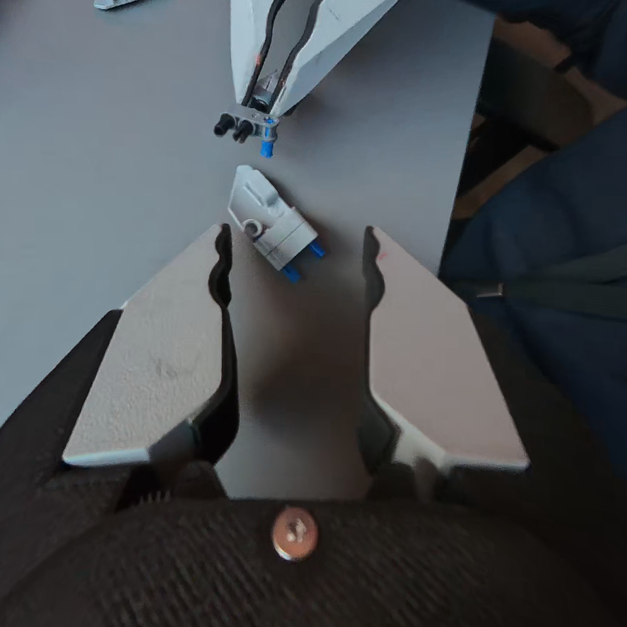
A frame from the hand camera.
nearer the camera? the spot at pixel (355, 37) or the spot at pixel (181, 509)
1: the spot at pixel (355, 37)
2: the spot at pixel (181, 509)
2
i need the depth for the spot at pixel (28, 190)
1: 23.4 cm
2: 13.2 cm
3: 7.4 cm
2
How far is the spot at pixel (397, 294) from me, looking through this camera?
1: 4.9 cm
2: 2.4 cm
3: 1.2 cm
4: 9.8 cm
4
Estimate the distance that separates the spot at pixel (524, 373) and the spot at pixel (28, 190).
1: 10.2 cm
2: 16.4 cm
3: 6.3 cm
2
I need the actual distance from the spot at pixel (181, 509) to the spot at pixel (482, 419), not the on-screen one.
1: 5.1 cm
2: 3.3 cm
1
How far into the scene is the spot at pixel (586, 438), counting from the camera?
1: 1.7 cm
2: 7.0 cm
3: 3.5 cm
2
How far is the spot at pixel (586, 438) away from the spot at pixel (355, 37)?
1: 3.2 cm
2: 14.2 cm
3: 1.5 cm
4: 6.7 cm
2
Depth of the spot at pixel (482, 419) from the viewer?
1: 14.4 cm
2: 7.2 cm
2
